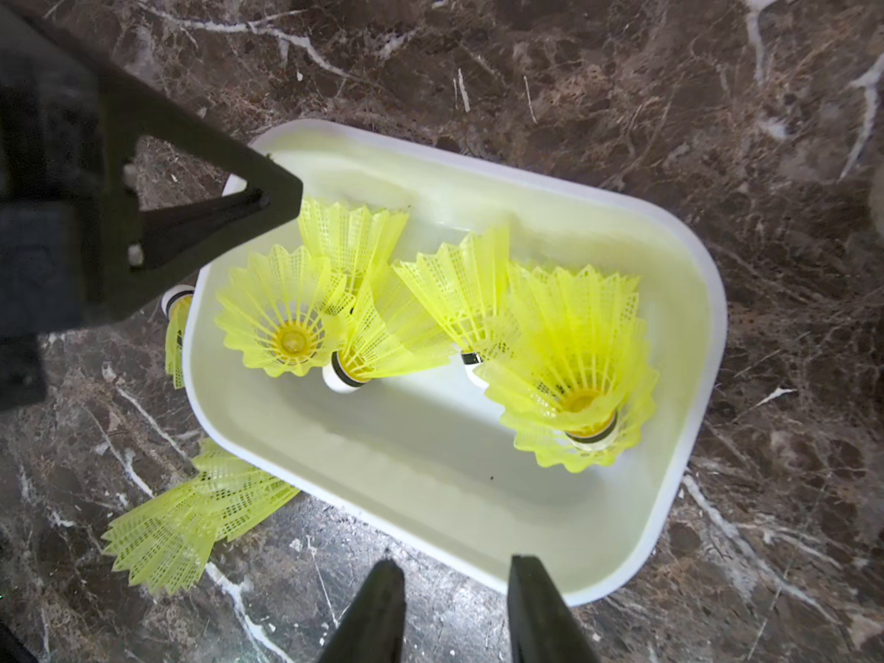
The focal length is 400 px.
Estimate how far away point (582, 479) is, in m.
0.222
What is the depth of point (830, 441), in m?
0.197
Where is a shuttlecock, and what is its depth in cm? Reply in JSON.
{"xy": [287, 300], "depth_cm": 22.2}
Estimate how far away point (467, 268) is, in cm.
19.0
